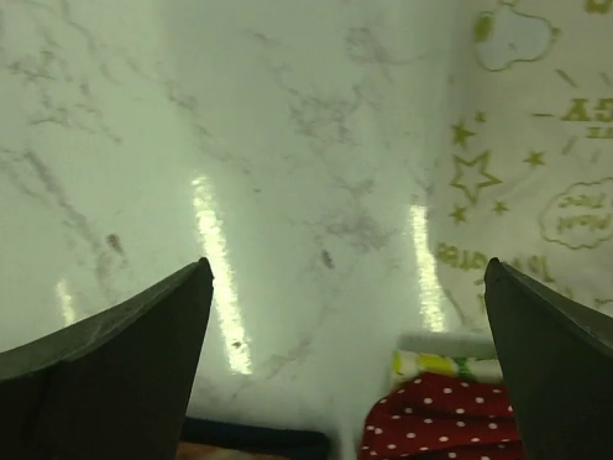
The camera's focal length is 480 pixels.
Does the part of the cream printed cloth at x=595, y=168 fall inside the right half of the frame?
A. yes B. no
A.
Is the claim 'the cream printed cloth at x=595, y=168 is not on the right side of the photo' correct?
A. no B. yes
A.
